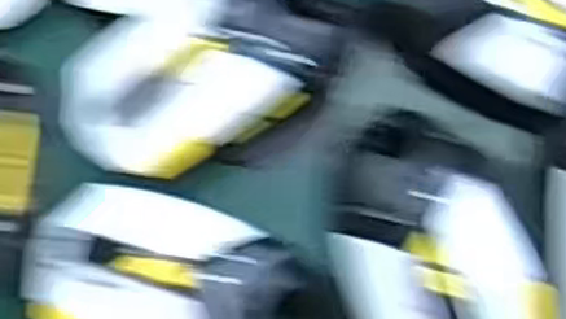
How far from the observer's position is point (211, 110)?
0.38 metres

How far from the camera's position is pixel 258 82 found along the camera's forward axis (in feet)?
1.25

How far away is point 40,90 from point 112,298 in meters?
0.10

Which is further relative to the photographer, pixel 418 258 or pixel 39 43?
pixel 39 43

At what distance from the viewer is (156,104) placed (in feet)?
1.28

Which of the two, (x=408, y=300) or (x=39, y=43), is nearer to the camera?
(x=408, y=300)

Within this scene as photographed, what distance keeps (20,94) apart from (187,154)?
81 mm

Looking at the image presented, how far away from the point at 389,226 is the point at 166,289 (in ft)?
0.28

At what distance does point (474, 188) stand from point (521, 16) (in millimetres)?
73

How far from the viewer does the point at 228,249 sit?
0.37m

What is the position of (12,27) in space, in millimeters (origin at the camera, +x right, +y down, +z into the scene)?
(-115, -56, 417)

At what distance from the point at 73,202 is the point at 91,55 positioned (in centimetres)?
6.3

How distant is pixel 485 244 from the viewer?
1.181ft

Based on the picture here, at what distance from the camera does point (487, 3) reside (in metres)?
0.38

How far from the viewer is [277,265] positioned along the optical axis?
369 mm

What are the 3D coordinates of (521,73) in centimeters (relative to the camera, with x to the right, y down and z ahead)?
(9.3, -3.4, 38.1)

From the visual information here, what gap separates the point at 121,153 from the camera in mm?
388

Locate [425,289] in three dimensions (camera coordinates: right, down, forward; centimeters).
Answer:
(5.2, 4.8, 35.8)

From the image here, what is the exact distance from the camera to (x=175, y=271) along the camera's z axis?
36.6 cm

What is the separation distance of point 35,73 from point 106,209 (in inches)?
2.80

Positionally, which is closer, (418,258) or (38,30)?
(418,258)
